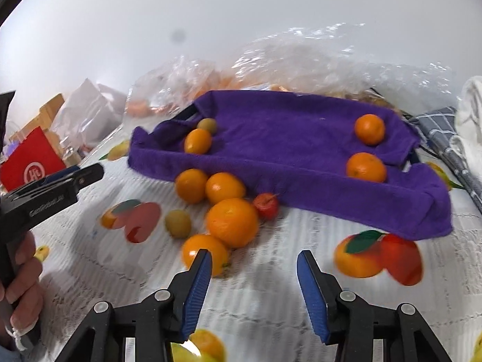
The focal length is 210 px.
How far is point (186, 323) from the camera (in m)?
0.067
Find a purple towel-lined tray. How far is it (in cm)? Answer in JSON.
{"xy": [288, 145], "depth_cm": 25.6}
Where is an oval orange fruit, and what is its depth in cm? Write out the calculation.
Position in the image: (233, 220)
Edges: (212, 206), (255, 235)
Apparent size = √((255 − 212)² + (235 − 206)²) = 52 px
Real size ≈ 3.9 cm
Distance from the camera = focal length × real size ÷ apparent size = 210 × 3.9 ÷ 52 = 15.8 cm
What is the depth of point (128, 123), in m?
0.398
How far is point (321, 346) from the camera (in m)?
0.108
